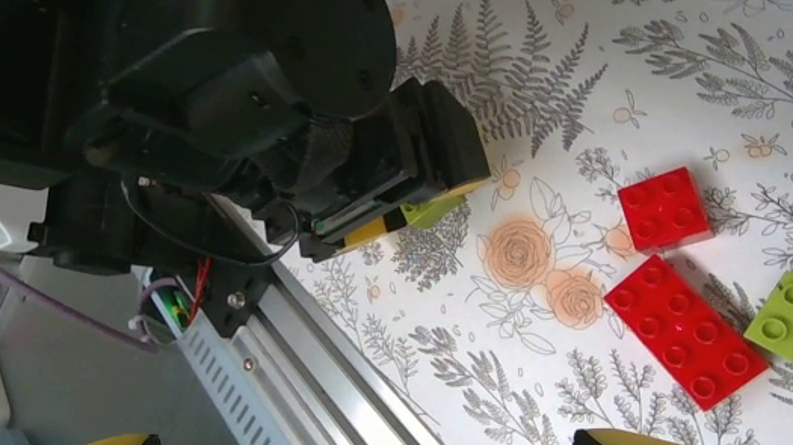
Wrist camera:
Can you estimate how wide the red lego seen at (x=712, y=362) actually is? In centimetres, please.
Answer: Approximately 3.1 centimetres.
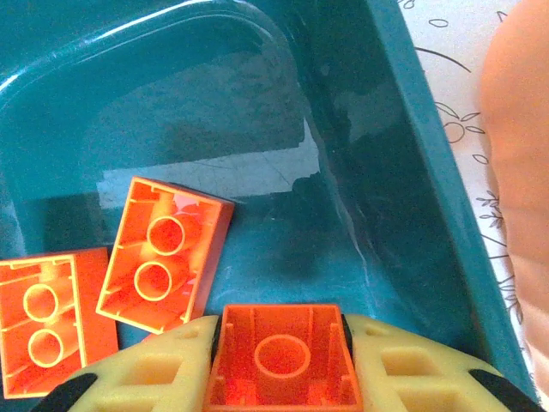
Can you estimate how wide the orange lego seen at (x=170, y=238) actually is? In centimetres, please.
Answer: Approximately 3.5 centimetres.
